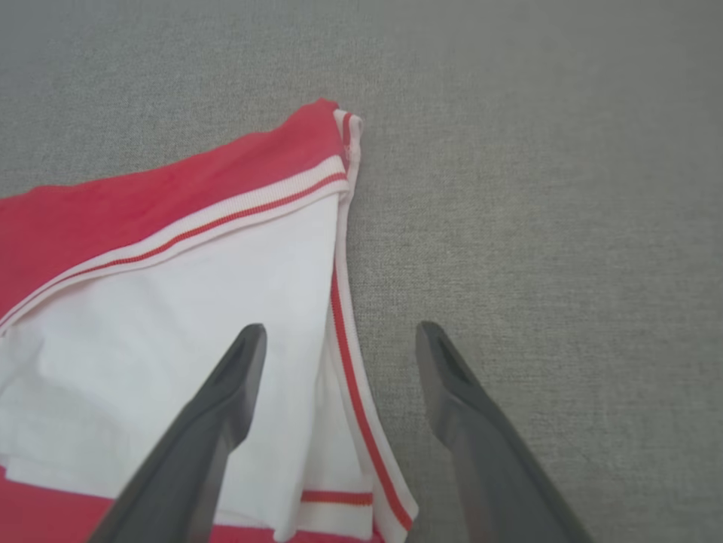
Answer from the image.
Which one's further back, pixel (x=93, y=287) or pixel (x=358, y=76)?
pixel (x=358, y=76)
Which one's further back, pixel (x=587, y=190) or pixel (x=514, y=403)?
pixel (x=587, y=190)
Along the viewing direction, how far away is pixel (x=488, y=284)?
14.0 centimetres
Quick one: depth of pixel (x=28, y=222)?
15.3 centimetres
How far is pixel (x=703, y=285) from where the picture was taken?
13.5 centimetres
Quick check: how far is pixel (x=488, y=284) from pixel (x=703, y=285)?
7.3 centimetres
